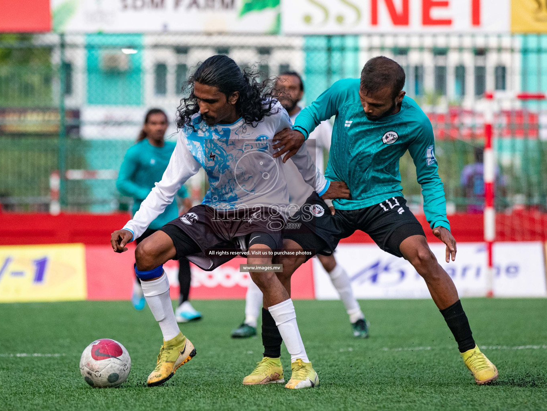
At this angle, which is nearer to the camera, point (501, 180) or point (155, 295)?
point (155, 295)

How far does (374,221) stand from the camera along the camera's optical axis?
8397mm

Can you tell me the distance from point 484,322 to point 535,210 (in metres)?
9.17

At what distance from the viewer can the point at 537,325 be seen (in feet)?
44.5

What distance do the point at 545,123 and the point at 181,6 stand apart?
6502 millimetres

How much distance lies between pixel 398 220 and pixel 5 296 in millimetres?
11653

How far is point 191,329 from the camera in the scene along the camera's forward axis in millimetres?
13438

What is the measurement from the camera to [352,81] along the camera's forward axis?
8662 millimetres

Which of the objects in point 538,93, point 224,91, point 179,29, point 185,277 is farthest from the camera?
point 179,29

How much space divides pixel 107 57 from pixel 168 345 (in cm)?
2014

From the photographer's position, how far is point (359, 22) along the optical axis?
22.2 metres

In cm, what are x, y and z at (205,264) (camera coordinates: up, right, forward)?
(-36, -41, 807)

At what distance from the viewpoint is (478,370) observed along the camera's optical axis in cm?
772

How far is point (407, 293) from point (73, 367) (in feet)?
35.3

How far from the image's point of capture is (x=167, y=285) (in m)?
8.20

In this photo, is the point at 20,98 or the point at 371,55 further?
the point at 20,98

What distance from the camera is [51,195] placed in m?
24.8

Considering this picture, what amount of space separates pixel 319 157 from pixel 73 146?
11720 millimetres

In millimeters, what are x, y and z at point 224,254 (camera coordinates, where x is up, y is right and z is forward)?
(-299, -300, 8208)

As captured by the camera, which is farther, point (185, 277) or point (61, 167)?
point (61, 167)

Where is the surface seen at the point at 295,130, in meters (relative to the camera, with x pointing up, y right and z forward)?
(0.45, 0.14, 8.06)

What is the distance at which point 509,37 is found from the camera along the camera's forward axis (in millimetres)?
24075

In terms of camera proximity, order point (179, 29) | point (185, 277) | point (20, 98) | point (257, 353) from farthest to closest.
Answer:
1. point (20, 98)
2. point (179, 29)
3. point (185, 277)
4. point (257, 353)
